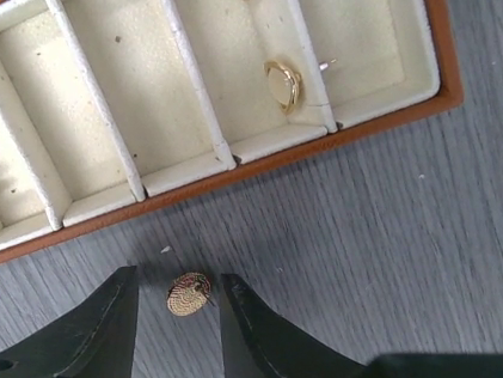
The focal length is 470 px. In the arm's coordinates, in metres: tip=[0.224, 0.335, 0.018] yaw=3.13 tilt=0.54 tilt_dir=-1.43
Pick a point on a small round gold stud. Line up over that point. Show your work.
Small round gold stud: pixel (189, 293)
Spot straight below the gripper: (175, 283)
Offset right in the picture ≈ 0.005 m
Offset up in the picture ≈ -0.002 m
Picture right, in the arm's axes = (cos(yaw), sin(yaw)) = (cos(3.13), sin(3.13)) = (-1.000, 0.012)
Picture up, in the arm's axes = (-sin(yaw), cos(yaw)) = (-0.012, -1.000)
Move = offset right × picture right + offset up × picture up = 0.005 × (-1.000, 0.012) + (-0.002) × (-0.012, -1.000) = (-0.005, 0.002) m
Goal = tip + move = (0.224, 0.335) + (-0.005, 0.002) = (0.219, 0.337) m
Length of the move = √((-0.005)² + 0.002²) = 0.005 m
Lined up already (within 0.02 m)? 0.005 < 0.02, so yes
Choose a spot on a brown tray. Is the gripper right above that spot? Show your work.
Brown tray: pixel (161, 200)
Spot straight below the gripper: (175, 283)
Offset right in the picture ≈ -0.001 m
Offset up in the picture ≈ 0.033 m
Picture right, in the arm's axes = (cos(yaw), sin(yaw)) = (cos(3.13), sin(3.13)) = (-1.000, 0.012)
Picture up, in the arm's axes = (-sin(yaw), cos(yaw)) = (-0.012, -1.000)
Move = offset right × picture right + offset up × picture up = -0.001 × (-1.000, 0.012) + 0.033 × (-0.012, -1.000) = (0.001, -0.033) m
Goal = tip + move = (0.224, 0.335) + (0.001, -0.033) = (0.225, 0.302) m
Length of the move = √(0.001² + (-0.033)²) = 0.033 m
Lined up (within 0.02 m)? 0.033 ≥ 0.02, so no
